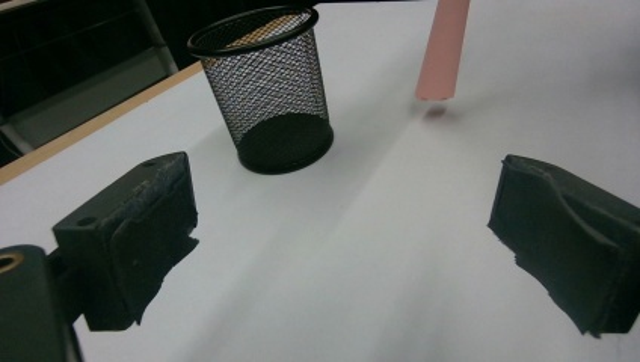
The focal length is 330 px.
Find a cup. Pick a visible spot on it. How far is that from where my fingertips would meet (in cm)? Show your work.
Where the fingertips would meet: pixel (349, 199), depth: about 11.2 cm
Cup: pixel (264, 91), depth: about 21.7 cm
Ahead = object depth - fingertip depth = 21.7 - 11.2 = 10.5 cm
Right of the fingertips: about -4.6 cm
Down from the fingertips: about -6.6 cm
Straight-line distance = sqrt(ahead^2 + right^2 + down^2) = sqrt(10.5^2 + (-4.6)^2 + (-6.6)^2) = 13.2 cm
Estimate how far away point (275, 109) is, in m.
0.23
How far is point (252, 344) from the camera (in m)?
0.15
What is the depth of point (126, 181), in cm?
7.5
